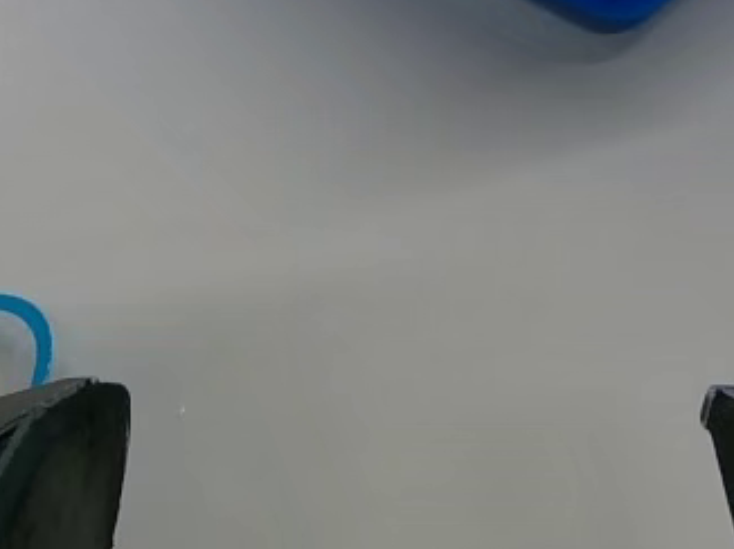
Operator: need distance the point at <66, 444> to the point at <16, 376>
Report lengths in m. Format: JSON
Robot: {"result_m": 0.137}
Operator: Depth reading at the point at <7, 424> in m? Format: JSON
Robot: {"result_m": 0.076}
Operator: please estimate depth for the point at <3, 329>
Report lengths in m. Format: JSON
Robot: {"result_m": 0.214}
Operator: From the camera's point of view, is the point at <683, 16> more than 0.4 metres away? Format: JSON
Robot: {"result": false}
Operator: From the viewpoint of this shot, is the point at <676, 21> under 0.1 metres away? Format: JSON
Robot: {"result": false}
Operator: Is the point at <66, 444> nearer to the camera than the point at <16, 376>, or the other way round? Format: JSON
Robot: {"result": "point at <66, 444>"}
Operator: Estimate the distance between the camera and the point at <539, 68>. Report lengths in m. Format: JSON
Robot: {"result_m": 0.235}
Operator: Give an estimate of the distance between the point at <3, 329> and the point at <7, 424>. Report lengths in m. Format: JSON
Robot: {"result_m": 0.149}
